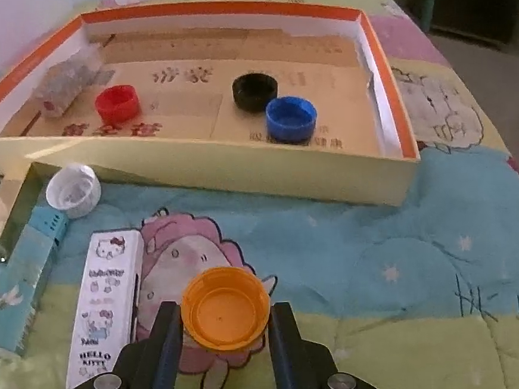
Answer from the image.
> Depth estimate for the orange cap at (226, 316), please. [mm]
Maybe 121 mm.
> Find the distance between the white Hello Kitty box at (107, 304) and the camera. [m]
It's 0.143 m away.
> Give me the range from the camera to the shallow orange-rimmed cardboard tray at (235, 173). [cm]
Maybe 18.1 cm.
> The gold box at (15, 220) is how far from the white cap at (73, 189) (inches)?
I'd say 1.5 in.
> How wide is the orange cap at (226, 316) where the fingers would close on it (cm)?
That'd be about 2.9 cm.
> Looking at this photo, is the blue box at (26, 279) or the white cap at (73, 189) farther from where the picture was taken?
That's the white cap.
